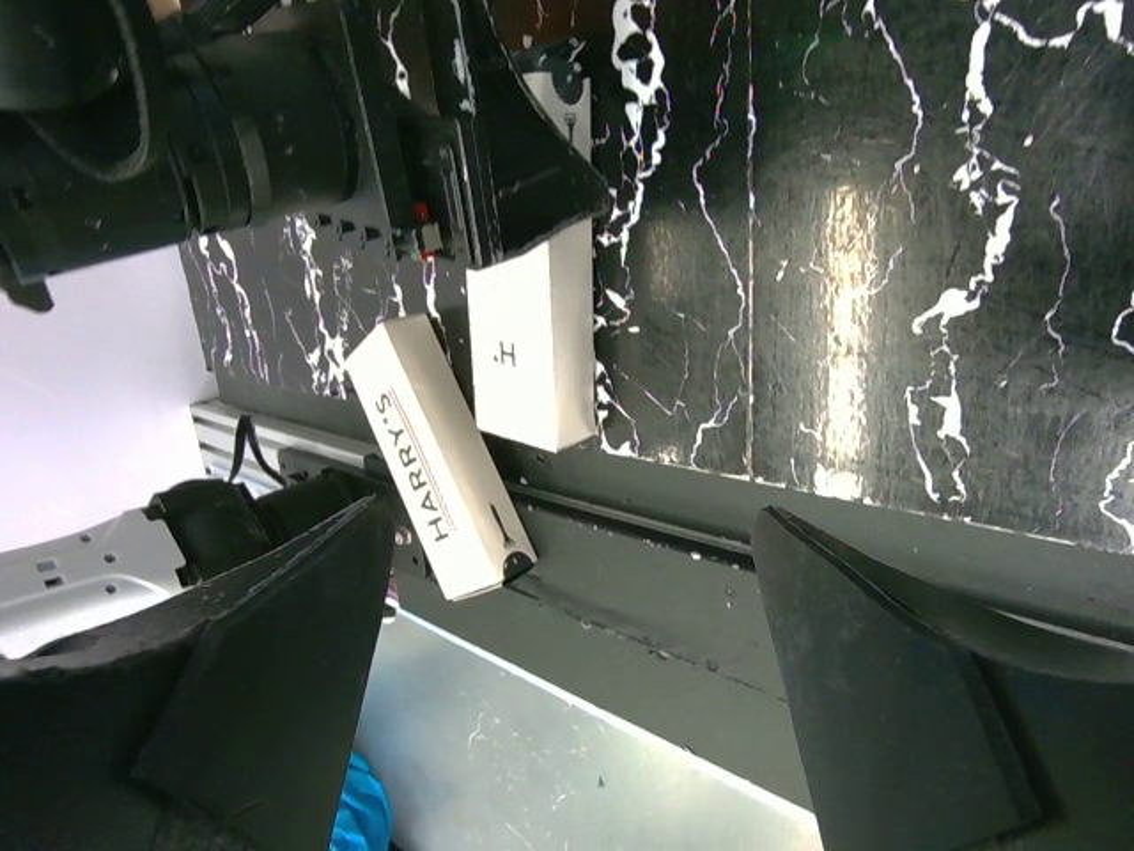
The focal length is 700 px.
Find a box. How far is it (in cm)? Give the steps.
Pixel: (458, 504)
Opposite edges: (376, 327), (495, 586)
Size in pixels = sqrt((495 - 376)**2 + (586 - 327)**2) = 285 px
Real size ~ 16.6 cm
Distance from the camera = focal length * real size / size in pixels = 700 * 16.6 / 285 = 40.8 cm
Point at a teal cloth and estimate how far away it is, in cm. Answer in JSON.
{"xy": [364, 819], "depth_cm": 65.8}
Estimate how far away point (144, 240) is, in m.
0.20
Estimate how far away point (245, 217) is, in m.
0.22
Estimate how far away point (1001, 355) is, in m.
0.23
